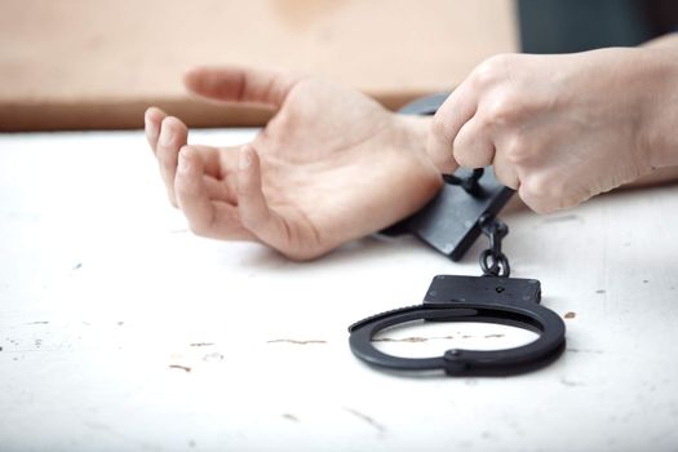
Quick one: depth of the handcuff chain near (493, 252)?
=> Somewhere near 608 mm.
